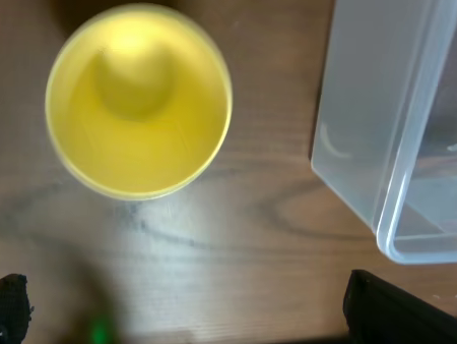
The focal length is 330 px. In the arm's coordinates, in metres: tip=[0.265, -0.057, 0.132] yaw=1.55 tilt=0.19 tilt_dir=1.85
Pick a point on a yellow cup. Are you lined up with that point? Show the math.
Yellow cup: at (138, 102)
Going straight down, the gripper lands at: (155, 197)
Offset right in the picture ≈ -0.002 m
Offset up in the picture ≈ 0.027 m
Picture right, in the arm's axes = (cos(yaw), sin(yaw)) = (cos(1.55), sin(1.55)) = (0.021, 1.000)
Picture up, in the arm's axes = (-sin(yaw), cos(yaw)) = (-1.000, 0.021)
Move = offset right × picture right + offset up × picture up = -0.002 × (0.021, 1.000) + 0.027 × (-1.000, 0.021) = (-0.027, -0.001) m
Goal = tip + move = (0.265, -0.057) + (-0.027, -0.001) = (0.238, -0.058) m
Distance to move = √((-0.027)² + (-0.001)²) = 0.027 m
Lined up (within 0.02 m)? 0.027 ≥ 0.02, so no
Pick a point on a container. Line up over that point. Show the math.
Container: at (406, 158)
Going straight down, the gripper lands at: (155, 197)
Offset right in the picture ≈ 0.120 m
Offset up in the picture ≈ 0.014 m
Picture right, in the arm's axes = (cos(yaw), sin(yaw)) = (cos(1.55), sin(1.55)) = (0.021, 1.000)
Picture up, in the arm's axes = (-sin(yaw), cos(yaw)) = (-1.000, 0.021)
Move = offset right × picture right + offset up × picture up = 0.120 × (0.021, 1.000) + 0.014 × (-1.000, 0.021) = (-0.011, 0.120) m
Goal = tip + move = (0.265, -0.057) + (-0.011, 0.120) = (0.254, 0.063) m
Distance to move = √((-0.011)² + 0.120²) = 0.121 m
Lined up to begin with (within 0.02 m)? 0.121 ≥ 0.02, so no
